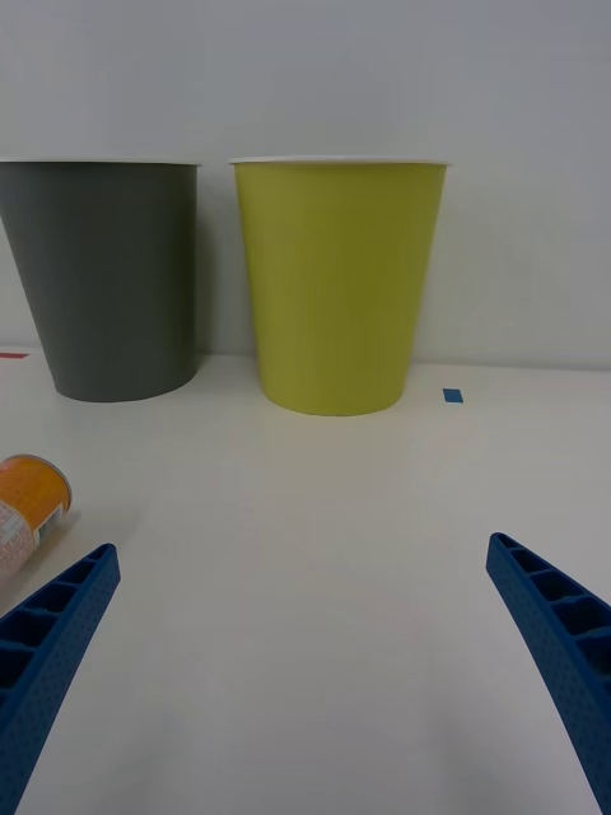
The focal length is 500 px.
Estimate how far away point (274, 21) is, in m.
0.496
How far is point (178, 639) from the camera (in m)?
0.253
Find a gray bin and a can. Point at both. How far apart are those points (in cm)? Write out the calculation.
Gray bin: pixel (107, 275), depth: about 46.0 cm
Can: pixel (32, 499), depth: about 29.1 cm
Gap across the image: about 17.8 cm
Depth gap = 46.0 - 29.1 = 16.9 cm
Total distance = sqrt(gap across the image^2 + depth gap^2) = sqrt(17.8^2 + 16.9^2) = 24.5 cm
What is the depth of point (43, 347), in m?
0.522
